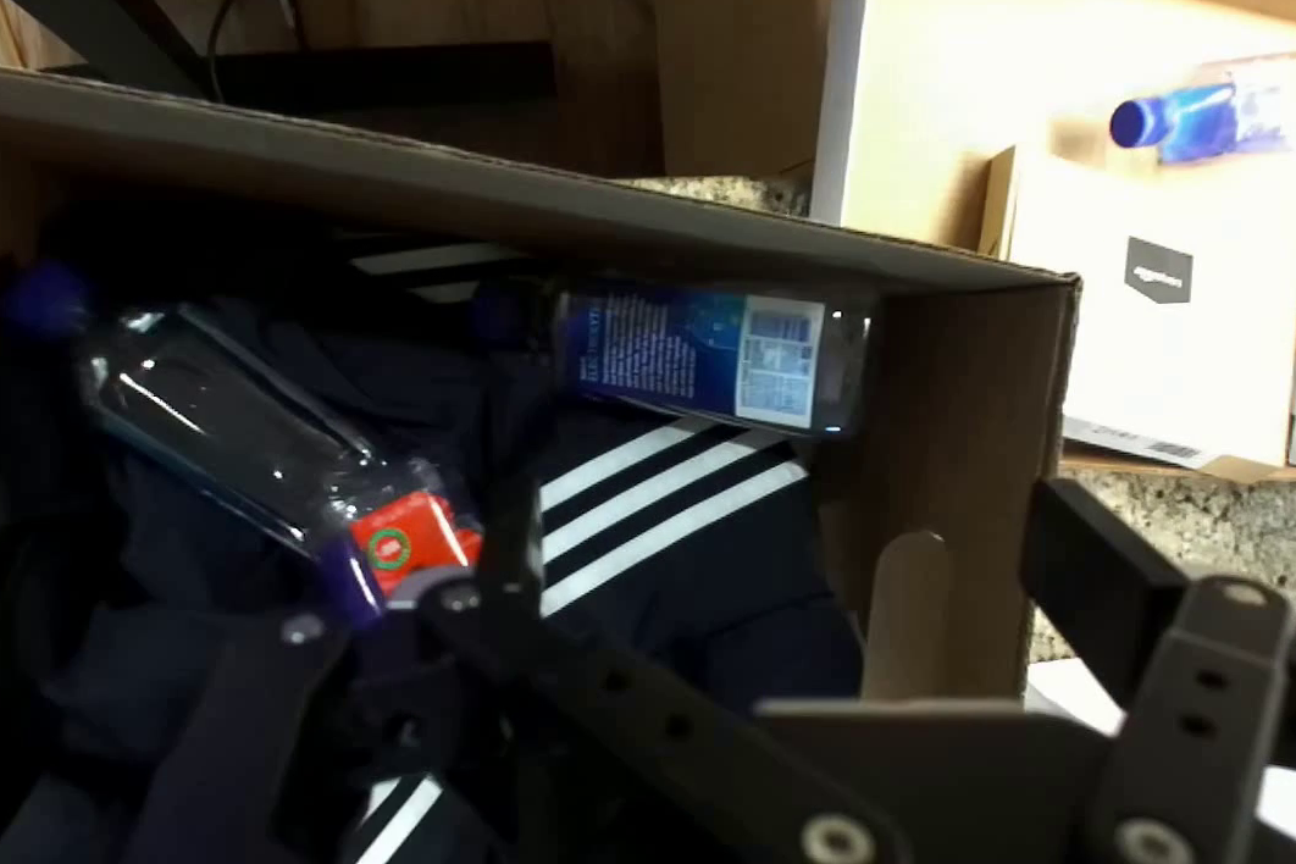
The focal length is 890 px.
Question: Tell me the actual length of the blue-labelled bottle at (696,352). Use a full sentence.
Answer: From one end to the other, the blue-labelled bottle at (696,352) is roughly 0.171 m.

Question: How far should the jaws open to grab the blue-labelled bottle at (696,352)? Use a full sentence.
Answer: The physical width of the blue-labelled bottle at (696,352) comes out to 0.052 m.

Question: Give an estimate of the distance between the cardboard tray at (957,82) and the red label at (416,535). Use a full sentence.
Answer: The Euclidean distance from the cardboard tray to the red label measures 0.443 m.

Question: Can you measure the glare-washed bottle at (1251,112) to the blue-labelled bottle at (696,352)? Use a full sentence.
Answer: Between the glare-washed bottle at (1251,112) and the blue-labelled bottle at (696,352), the distance is 0.479 m.

